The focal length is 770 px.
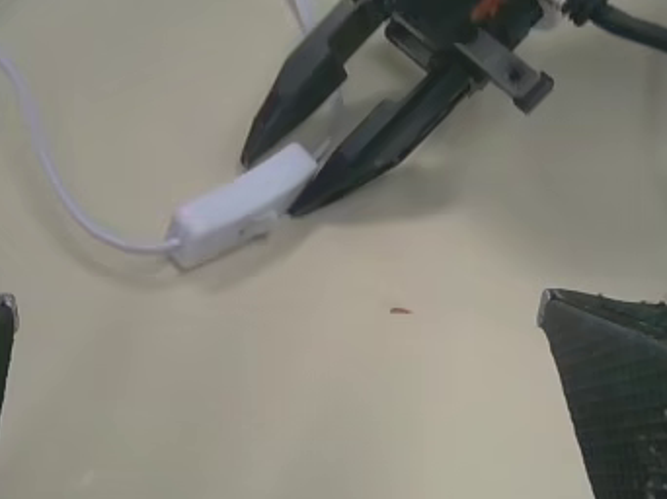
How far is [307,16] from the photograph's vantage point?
1.139ft

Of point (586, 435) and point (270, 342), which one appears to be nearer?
point (586, 435)

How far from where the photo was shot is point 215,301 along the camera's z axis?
250 millimetres

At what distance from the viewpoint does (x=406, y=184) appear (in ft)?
0.977

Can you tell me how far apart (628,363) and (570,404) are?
0.016m

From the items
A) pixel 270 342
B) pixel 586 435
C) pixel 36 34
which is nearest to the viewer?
pixel 586 435

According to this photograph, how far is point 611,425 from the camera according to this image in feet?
0.295

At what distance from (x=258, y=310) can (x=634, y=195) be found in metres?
0.159

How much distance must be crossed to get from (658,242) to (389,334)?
11.5cm

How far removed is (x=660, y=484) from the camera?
81mm

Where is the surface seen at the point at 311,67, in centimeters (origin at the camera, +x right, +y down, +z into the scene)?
(-0.8, -6.5, 27.8)

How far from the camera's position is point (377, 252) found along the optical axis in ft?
0.906

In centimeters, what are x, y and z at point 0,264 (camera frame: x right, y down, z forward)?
(-11.1, 0.5, 24.5)

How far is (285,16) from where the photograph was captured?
1.144ft

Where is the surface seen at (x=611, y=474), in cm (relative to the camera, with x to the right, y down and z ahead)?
(3.0, 2.5, 9.0)

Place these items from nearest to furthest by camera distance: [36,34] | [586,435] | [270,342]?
1. [586,435]
2. [270,342]
3. [36,34]

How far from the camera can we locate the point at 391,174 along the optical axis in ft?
0.982

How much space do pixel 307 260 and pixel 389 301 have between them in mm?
31

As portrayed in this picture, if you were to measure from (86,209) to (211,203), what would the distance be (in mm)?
47

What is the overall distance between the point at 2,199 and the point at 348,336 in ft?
0.426

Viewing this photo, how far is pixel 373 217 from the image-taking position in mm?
285

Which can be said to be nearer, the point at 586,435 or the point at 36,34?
the point at 586,435
